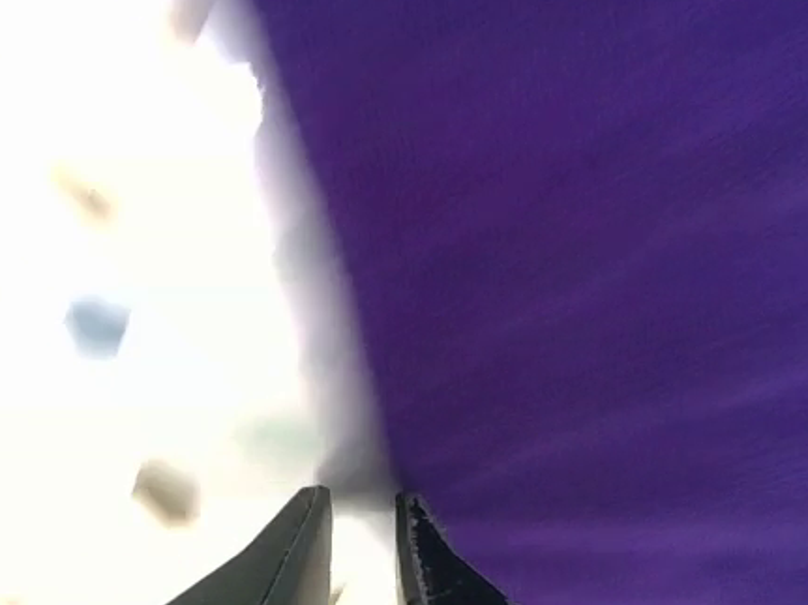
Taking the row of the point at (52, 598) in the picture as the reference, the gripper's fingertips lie above it.
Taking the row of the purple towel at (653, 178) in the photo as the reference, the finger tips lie below it.
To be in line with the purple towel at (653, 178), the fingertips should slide 0.046 m right.
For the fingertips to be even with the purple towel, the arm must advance 0.014 m.
